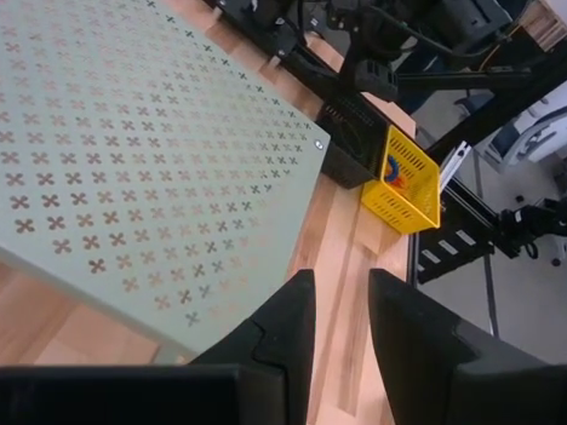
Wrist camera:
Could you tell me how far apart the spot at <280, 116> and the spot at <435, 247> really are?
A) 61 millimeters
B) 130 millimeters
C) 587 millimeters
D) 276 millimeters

C

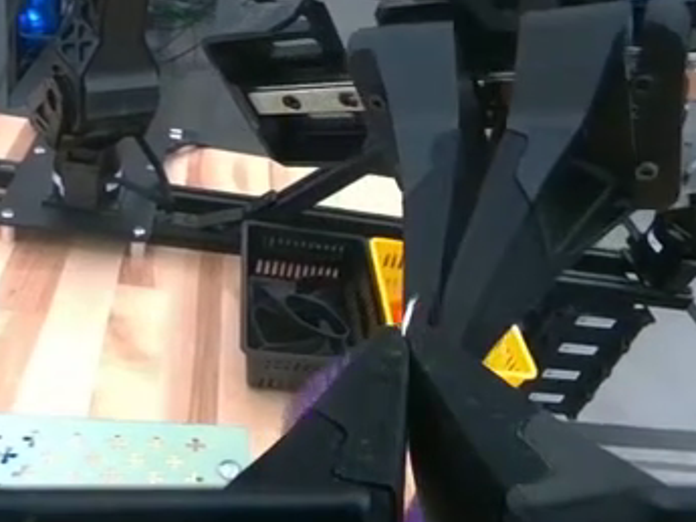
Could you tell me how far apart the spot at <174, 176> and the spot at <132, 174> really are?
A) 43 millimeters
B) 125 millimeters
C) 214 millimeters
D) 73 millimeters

D

